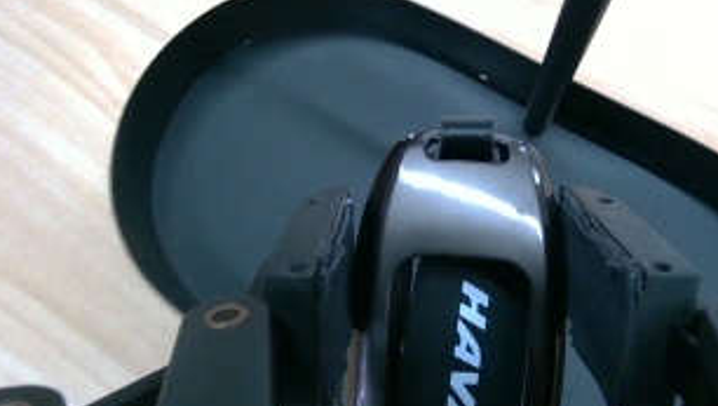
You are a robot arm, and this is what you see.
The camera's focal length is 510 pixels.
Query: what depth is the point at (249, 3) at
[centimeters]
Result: 23.5 cm
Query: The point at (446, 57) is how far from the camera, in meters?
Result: 0.229 m
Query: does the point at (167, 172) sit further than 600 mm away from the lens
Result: No
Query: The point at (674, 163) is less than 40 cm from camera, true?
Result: Yes
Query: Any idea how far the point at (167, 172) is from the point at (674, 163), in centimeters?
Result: 21.8 cm
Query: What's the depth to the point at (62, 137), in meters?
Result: 0.255 m
